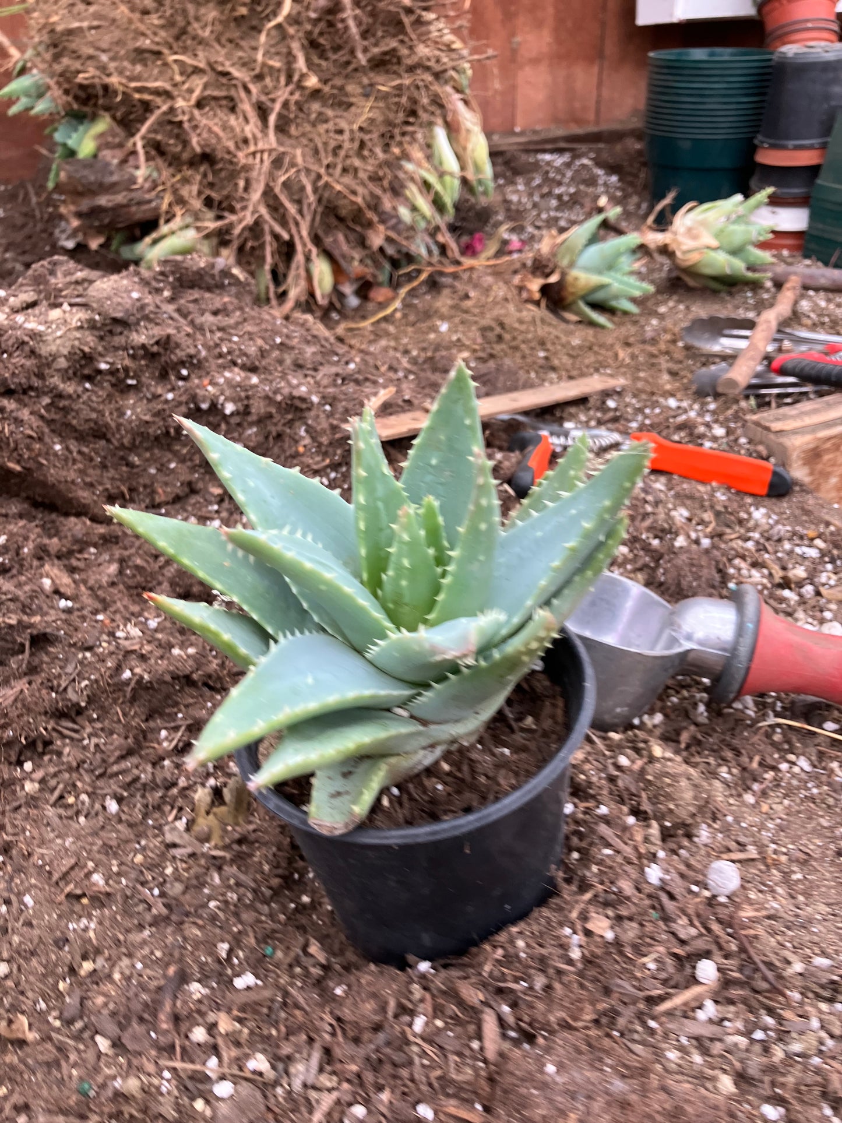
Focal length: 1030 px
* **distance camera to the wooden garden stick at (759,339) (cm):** 84.4
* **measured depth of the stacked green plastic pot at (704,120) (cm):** 111.6
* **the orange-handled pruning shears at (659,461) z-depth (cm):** 73.1
